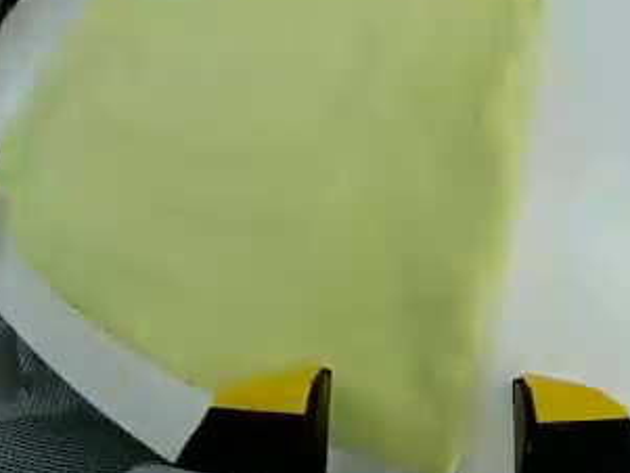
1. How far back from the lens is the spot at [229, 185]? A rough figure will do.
roughly 206 mm
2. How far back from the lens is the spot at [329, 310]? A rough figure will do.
roughly 164 mm
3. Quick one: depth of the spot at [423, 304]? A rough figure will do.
roughly 150 mm
